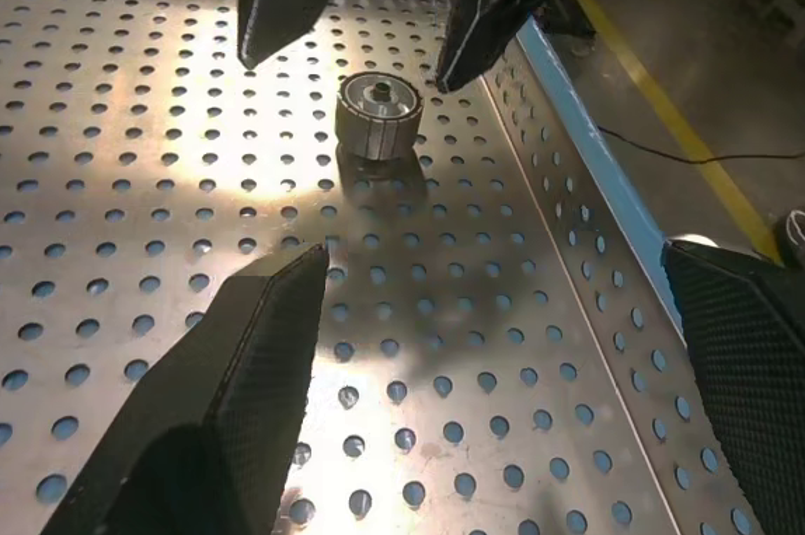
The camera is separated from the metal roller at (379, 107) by 22.6 cm.
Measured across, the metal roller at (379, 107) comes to 3.4 cm.
